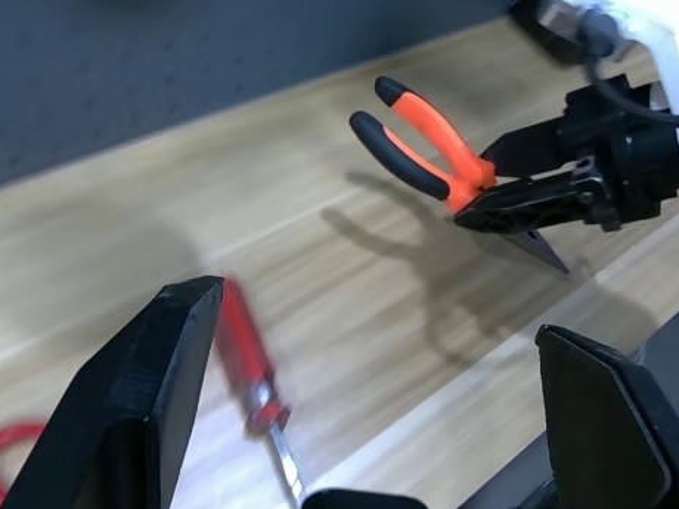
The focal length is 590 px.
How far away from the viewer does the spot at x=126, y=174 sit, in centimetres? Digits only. 38.4
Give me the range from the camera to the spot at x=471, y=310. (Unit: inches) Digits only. 14.2
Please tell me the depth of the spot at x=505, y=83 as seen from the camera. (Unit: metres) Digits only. 0.505
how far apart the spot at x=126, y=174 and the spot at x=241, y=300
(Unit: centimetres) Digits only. 12.3
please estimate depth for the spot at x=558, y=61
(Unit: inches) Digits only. 21.0
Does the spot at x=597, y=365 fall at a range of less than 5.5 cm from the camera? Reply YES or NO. NO
